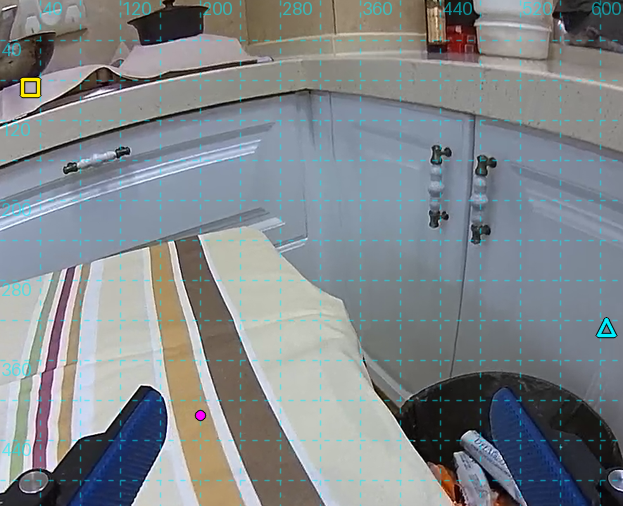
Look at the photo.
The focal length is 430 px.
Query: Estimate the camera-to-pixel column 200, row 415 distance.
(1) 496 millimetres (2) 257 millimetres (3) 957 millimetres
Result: 2
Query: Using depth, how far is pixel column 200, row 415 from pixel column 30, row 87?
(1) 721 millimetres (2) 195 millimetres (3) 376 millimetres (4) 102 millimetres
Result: 1
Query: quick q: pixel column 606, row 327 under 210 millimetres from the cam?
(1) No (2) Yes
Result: 1
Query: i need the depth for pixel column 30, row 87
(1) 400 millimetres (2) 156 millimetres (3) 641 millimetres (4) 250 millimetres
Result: 3
